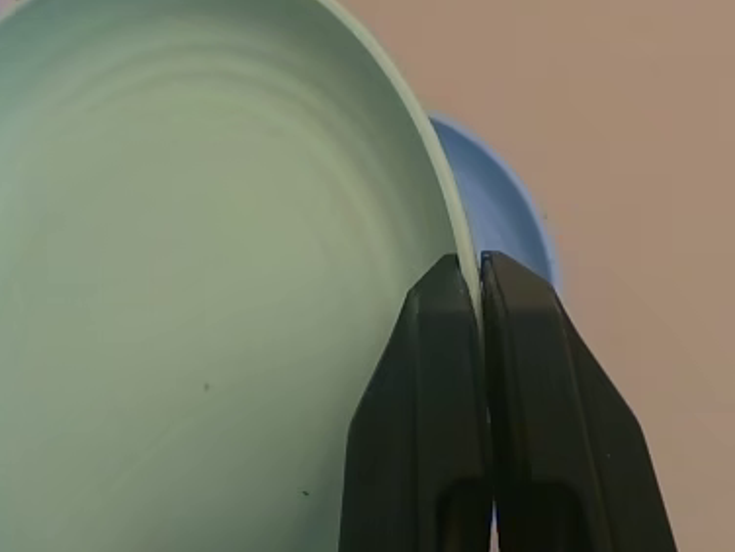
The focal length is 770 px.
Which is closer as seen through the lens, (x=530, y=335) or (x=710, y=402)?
(x=530, y=335)

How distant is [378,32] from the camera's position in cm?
34.8

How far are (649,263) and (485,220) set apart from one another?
60mm

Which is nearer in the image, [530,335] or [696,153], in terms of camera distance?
[530,335]

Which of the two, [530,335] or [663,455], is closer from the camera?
[530,335]

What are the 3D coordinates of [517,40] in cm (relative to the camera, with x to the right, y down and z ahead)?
(6.2, -9.8, 31.3)

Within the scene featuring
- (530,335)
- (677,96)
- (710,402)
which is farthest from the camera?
(677,96)

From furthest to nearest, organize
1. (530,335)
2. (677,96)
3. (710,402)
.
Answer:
(677,96), (710,402), (530,335)

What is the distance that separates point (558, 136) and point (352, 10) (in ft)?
0.426

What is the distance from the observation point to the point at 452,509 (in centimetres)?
8.3

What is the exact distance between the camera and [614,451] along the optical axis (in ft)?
0.276

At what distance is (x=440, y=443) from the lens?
3.39 inches

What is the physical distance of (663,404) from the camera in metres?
0.236

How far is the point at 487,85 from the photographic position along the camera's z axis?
311 mm

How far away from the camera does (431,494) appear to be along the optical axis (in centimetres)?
8.1

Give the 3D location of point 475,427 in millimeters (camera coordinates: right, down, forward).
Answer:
(12, 17, 88)

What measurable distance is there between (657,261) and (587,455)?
18.8 centimetres

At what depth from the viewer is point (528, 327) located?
0.329 ft

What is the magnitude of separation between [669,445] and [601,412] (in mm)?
160

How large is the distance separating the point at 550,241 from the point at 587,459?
18.7cm

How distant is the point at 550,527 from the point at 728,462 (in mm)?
166

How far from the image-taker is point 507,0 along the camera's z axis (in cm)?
32.3

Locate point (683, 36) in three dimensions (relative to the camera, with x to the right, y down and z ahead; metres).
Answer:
(0.119, -0.091, 0.281)
